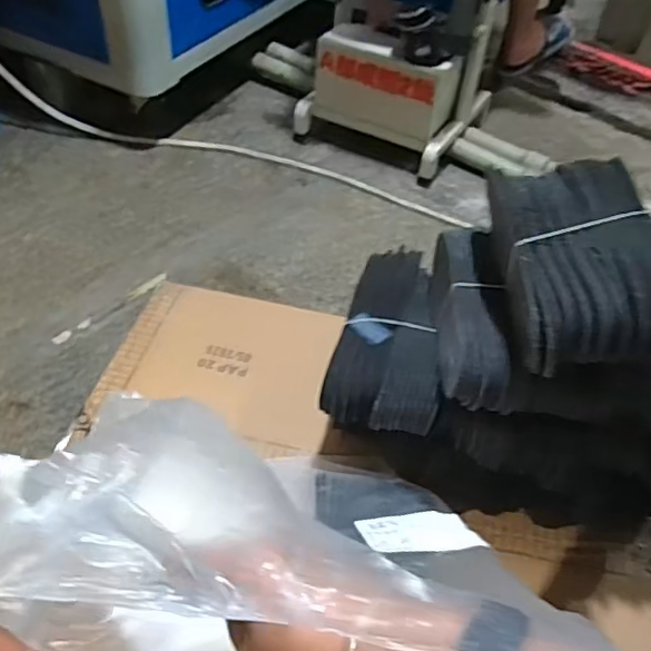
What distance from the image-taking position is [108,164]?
5.324 feet

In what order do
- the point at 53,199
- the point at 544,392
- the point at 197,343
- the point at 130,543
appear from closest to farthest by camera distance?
1. the point at 130,543
2. the point at 544,392
3. the point at 197,343
4. the point at 53,199

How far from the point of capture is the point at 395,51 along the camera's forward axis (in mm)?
1568

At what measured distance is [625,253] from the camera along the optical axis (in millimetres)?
429

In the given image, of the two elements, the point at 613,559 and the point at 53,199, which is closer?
the point at 613,559

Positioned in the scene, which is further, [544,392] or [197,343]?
[197,343]

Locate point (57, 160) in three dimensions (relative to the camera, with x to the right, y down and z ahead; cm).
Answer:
(-67.9, -41.5, 163.9)

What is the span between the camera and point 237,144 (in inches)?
67.94

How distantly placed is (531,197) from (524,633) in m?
0.342

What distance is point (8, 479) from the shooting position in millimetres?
168

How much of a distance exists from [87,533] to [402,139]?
62.25 inches

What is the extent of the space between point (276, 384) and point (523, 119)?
1.571 meters

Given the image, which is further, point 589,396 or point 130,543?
point 589,396

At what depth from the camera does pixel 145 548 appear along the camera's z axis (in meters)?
0.201

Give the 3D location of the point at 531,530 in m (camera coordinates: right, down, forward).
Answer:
(0.196, 0.195, 0.591)

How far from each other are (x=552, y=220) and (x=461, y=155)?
1.290 metres

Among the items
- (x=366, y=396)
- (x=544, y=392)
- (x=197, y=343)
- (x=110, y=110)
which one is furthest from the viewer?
(x=110, y=110)

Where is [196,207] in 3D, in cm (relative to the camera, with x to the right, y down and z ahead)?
(-30.2, -27.5, 150.7)

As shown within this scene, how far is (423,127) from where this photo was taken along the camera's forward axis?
1599 mm

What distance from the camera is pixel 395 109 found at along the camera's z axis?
63.94 inches

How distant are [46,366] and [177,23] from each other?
91.7 cm

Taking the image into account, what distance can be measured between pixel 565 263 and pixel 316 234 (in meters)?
1.058

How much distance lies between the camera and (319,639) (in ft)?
0.852
